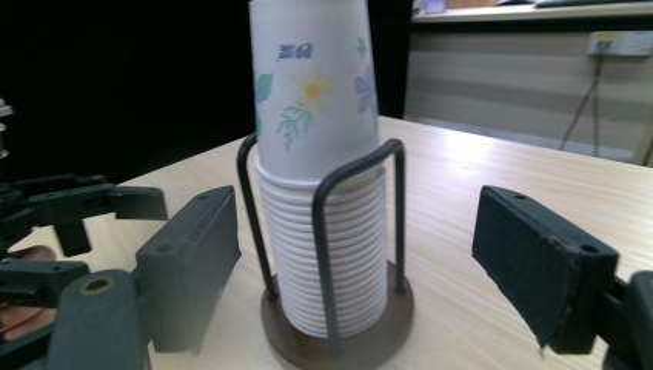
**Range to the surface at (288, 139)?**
About 15.4 cm.

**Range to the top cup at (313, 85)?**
About 14.4 cm.

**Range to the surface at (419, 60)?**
About 160.5 cm.

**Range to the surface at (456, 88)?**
About 154.2 cm.

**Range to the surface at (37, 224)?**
About 21.8 cm.

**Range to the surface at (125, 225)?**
About 36.4 cm.

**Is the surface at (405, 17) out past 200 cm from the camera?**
No.

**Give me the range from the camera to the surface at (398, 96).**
About 145.2 cm.

